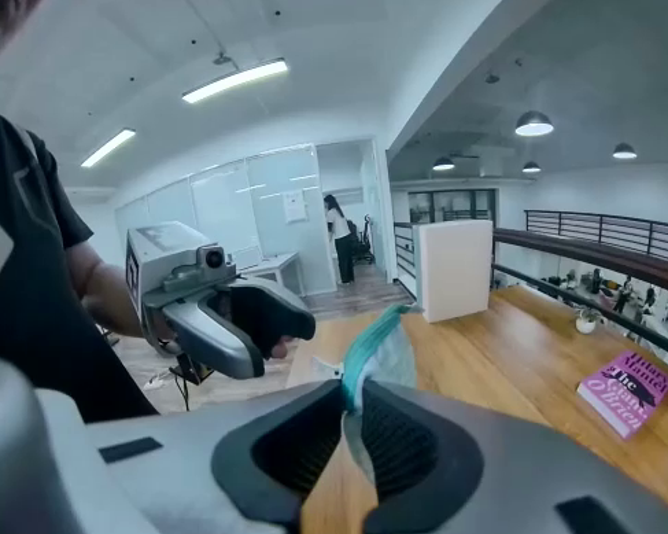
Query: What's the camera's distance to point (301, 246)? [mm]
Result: around 3219 mm
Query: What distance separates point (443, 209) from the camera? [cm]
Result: around 508.7 cm
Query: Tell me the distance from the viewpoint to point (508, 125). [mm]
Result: around 3332 mm
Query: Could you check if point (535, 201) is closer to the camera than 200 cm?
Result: nope
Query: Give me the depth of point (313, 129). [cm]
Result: around 280.4 cm
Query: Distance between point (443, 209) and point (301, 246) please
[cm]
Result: around 415.0 cm
